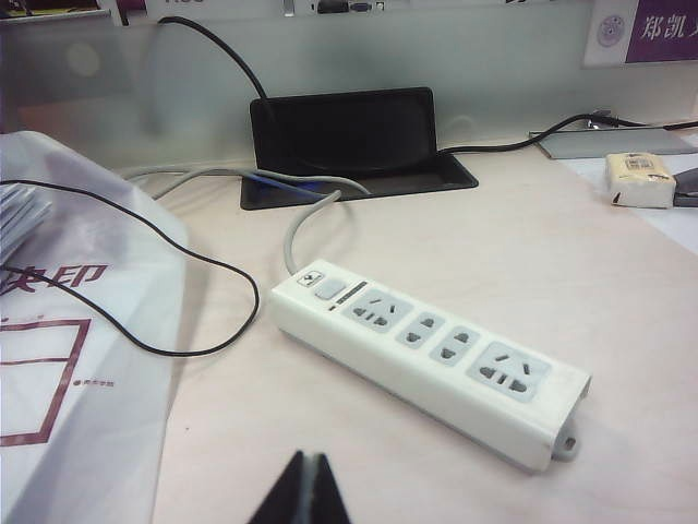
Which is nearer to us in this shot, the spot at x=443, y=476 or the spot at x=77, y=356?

The spot at x=443, y=476

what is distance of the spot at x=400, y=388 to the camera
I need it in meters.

~0.282 m

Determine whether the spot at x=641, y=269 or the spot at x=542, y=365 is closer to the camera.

The spot at x=542, y=365

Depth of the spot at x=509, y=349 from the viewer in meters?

~0.275 m

